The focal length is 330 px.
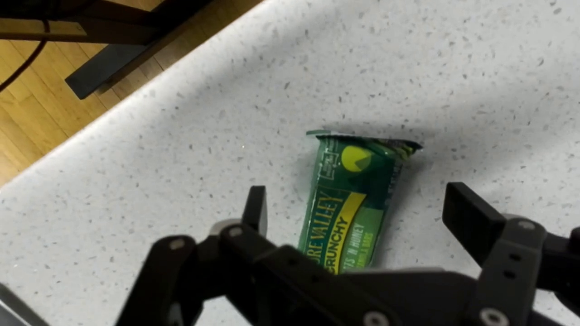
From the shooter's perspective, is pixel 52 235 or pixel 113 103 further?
pixel 113 103

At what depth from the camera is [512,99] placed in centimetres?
17.1

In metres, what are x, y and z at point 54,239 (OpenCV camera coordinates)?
(-0.150, 0.050, 0.208)

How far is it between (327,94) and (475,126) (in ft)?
0.27

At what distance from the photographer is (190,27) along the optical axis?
99.4 centimetres

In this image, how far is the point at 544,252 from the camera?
10.6 centimetres

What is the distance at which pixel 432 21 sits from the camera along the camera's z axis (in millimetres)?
162

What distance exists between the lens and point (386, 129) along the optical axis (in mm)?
179

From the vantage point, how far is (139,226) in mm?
203

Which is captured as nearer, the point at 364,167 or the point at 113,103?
the point at 364,167

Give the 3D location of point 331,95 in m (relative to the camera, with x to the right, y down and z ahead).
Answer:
(0.020, -0.034, 0.174)

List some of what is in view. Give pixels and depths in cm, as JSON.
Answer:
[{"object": "pack", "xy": [351, 203], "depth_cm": 16.9}]

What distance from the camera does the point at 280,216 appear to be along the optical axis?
0.20 m

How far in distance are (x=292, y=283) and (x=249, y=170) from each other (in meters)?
0.11

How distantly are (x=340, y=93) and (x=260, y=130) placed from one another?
0.05 meters

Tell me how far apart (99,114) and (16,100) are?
0.27 metres

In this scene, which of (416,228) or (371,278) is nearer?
(371,278)

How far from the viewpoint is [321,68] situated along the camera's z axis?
0.17 meters
